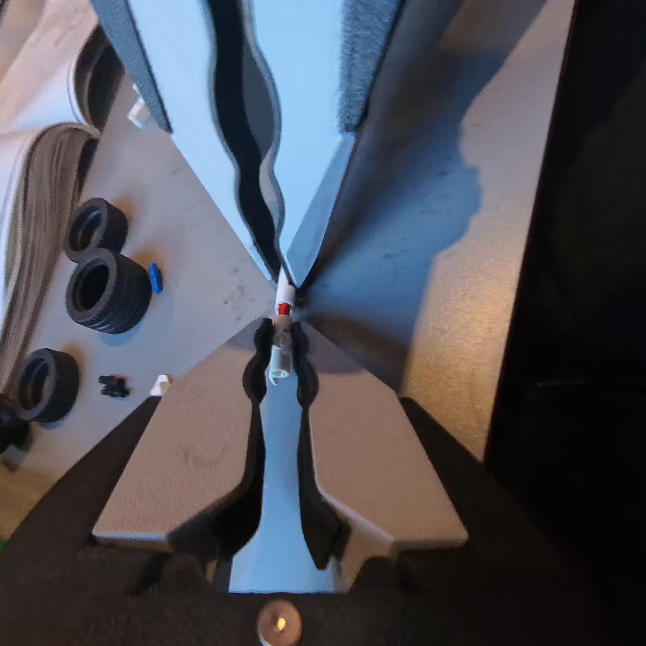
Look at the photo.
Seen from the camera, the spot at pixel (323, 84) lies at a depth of 0.11 metres.
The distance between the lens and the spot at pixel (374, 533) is 0.06 metres.
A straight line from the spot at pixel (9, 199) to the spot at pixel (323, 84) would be 0.23 metres long.
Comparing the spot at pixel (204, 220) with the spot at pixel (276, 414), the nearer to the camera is the spot at pixel (276, 414).
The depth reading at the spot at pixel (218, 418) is 0.08 metres.
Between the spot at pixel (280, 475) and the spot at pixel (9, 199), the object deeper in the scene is the spot at pixel (9, 199).
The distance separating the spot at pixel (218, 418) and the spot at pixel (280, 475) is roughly 0.07 metres.
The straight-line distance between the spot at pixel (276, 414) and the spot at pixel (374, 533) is 0.09 metres.
